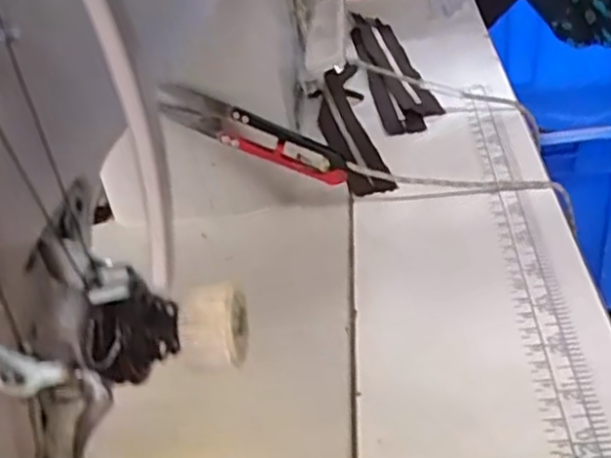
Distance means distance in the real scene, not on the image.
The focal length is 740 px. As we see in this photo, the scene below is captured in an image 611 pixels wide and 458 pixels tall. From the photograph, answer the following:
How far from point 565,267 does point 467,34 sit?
308 mm

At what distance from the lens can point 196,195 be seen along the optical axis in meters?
0.416

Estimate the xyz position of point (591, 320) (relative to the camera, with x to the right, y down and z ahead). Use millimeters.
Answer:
(124, 39, 321)

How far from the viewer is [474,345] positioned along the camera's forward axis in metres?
0.322

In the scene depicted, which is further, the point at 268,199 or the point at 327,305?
the point at 268,199

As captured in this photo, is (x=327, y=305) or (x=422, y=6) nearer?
(x=327, y=305)

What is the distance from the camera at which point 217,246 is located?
40.9 cm

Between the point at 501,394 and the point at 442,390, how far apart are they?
0.077 ft

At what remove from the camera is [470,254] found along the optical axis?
0.371 m

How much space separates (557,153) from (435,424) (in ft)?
1.166

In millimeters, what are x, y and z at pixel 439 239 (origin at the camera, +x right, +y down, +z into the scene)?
(70, 5, 388)

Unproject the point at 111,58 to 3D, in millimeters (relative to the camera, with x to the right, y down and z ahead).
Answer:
(-27, -24, 103)

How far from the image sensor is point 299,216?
424mm

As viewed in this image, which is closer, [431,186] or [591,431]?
[591,431]

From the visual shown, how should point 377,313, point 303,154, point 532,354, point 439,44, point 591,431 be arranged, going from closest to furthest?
point 591,431, point 532,354, point 377,313, point 303,154, point 439,44

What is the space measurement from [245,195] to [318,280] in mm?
75

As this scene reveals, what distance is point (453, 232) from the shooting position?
0.392 metres

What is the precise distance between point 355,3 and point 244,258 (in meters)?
0.344

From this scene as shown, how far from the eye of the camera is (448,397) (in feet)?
0.987

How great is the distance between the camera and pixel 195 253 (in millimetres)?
407

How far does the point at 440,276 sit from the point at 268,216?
110 millimetres

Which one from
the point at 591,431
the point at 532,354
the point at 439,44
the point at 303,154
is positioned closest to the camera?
the point at 591,431

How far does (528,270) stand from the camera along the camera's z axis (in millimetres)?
356
